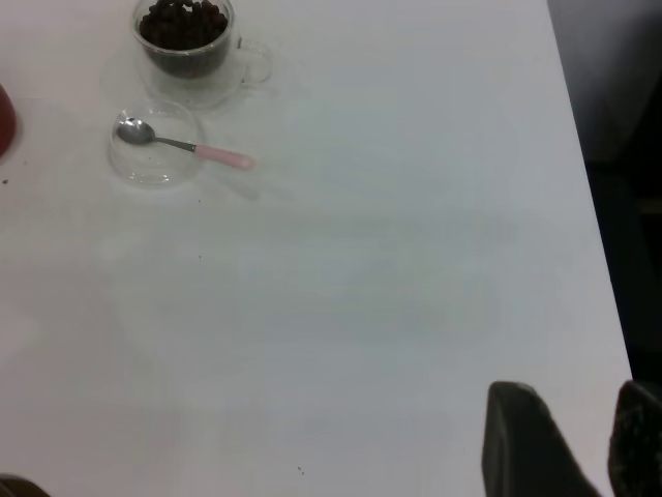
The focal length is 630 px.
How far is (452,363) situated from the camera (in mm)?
478

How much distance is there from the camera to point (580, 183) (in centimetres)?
56.1

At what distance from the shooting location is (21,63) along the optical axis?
1.960 feet

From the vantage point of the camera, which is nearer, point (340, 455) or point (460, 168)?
point (340, 455)

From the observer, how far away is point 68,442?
0.439 metres

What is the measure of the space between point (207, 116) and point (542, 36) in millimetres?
348

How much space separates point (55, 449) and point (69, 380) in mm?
49

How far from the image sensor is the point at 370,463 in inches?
17.37

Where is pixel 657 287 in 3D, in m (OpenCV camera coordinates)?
(0.465, 0.046, 0.891)

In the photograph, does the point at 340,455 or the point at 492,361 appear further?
the point at 492,361

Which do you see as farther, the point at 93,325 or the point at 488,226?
the point at 488,226

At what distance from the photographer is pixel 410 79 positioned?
0.611 m

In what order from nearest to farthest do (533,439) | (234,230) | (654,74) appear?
(533,439), (234,230), (654,74)

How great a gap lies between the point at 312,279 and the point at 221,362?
0.098 m

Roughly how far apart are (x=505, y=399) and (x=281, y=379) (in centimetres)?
36.4

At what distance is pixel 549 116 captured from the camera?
23.45 inches

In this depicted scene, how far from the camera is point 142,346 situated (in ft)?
1.554

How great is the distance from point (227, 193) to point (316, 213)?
0.258 ft

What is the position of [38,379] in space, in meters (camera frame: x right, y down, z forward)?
(-0.207, 0.090, 0.459)

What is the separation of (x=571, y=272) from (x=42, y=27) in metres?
0.542

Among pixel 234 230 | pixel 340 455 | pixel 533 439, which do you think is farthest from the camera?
pixel 234 230

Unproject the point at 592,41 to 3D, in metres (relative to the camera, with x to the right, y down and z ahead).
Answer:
(0.382, -0.305, 0.910)

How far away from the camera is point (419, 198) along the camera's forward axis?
547 millimetres
